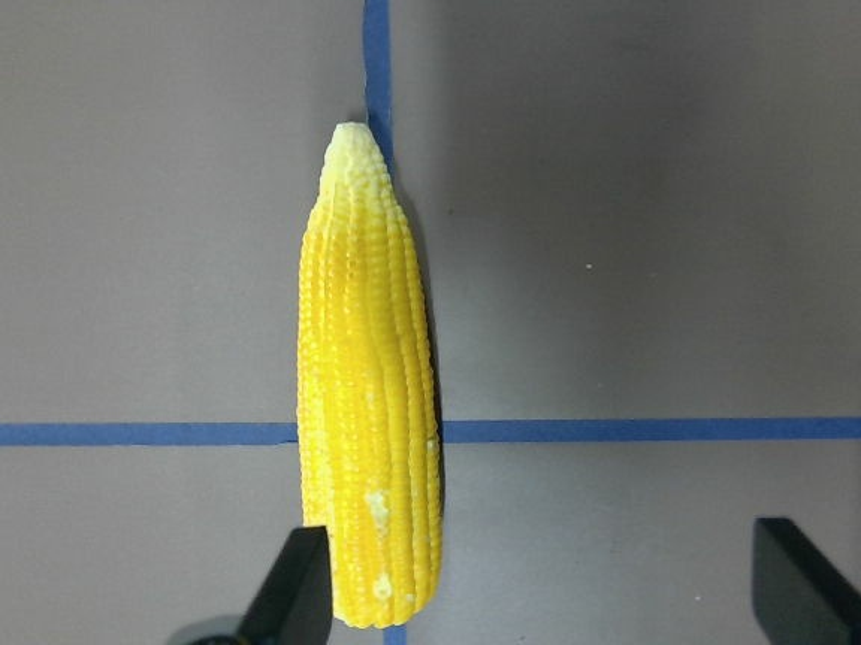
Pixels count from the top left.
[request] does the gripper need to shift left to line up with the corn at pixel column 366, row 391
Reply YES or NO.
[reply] YES
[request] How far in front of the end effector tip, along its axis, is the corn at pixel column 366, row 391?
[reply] ~77 mm
